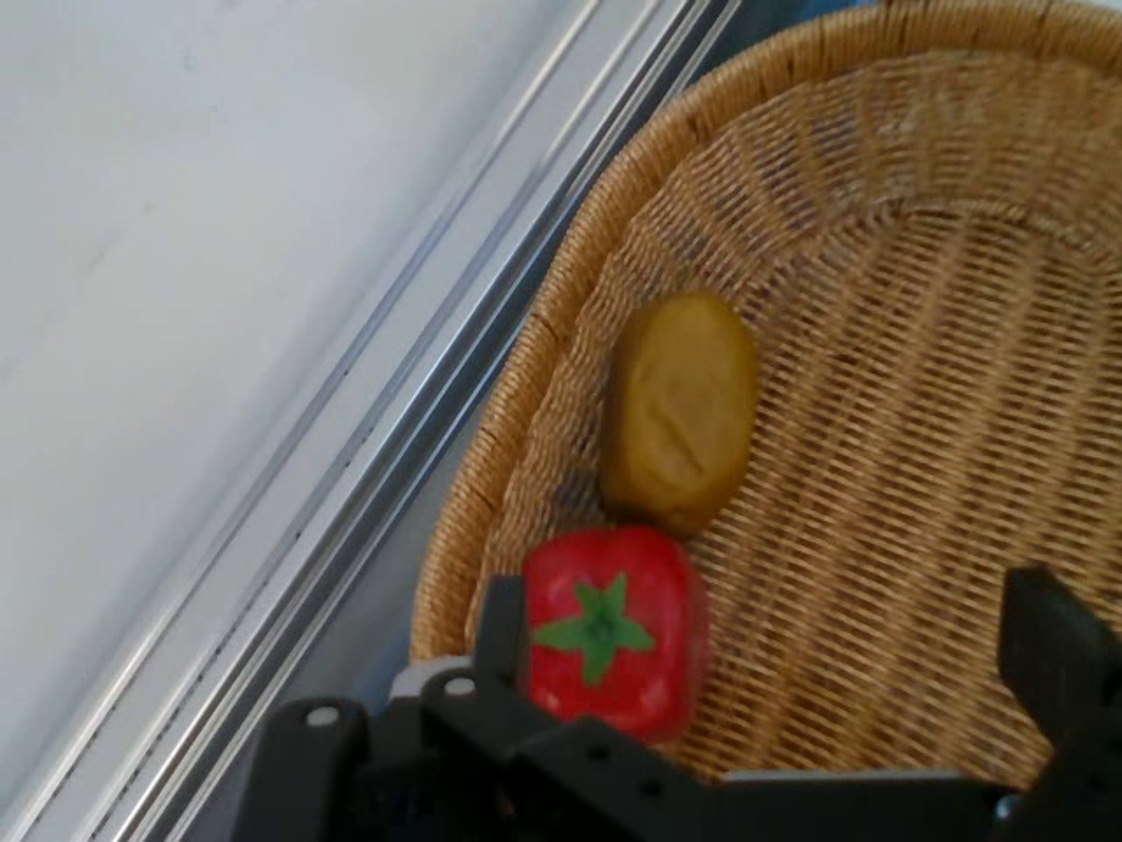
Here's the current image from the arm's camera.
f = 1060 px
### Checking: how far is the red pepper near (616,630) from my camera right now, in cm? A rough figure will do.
35cm

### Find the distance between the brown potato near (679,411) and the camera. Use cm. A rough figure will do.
37cm

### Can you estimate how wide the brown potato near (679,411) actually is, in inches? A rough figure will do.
2in

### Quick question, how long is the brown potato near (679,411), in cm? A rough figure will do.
9cm

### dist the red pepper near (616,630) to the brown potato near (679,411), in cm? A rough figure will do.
8cm

